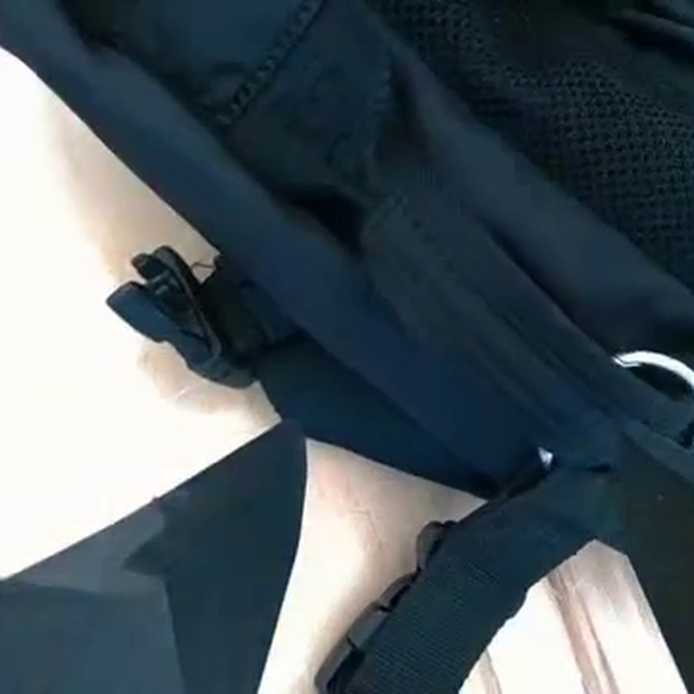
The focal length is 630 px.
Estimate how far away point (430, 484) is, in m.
0.185
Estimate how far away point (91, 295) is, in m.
0.157
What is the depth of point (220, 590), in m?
0.068
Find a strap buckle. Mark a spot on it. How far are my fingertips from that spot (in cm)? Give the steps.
Where the fingertips would meet: at (463, 455), depth ~ 10.9 cm
Strap buckle: at (160, 307), depth ~ 15.0 cm
Forward = object depth - fingertip depth = 15.0 - 10.9 = 4.1 cm
Right of the fingertips ~ -6.8 cm
Down from the fingertips ~ -2.8 cm
Total distance = sqrt(forward**2 + right**2 + down**2) = sqrt(4.1**2 + (-6.8)**2 + (-2.8)**2) = 8.4 cm
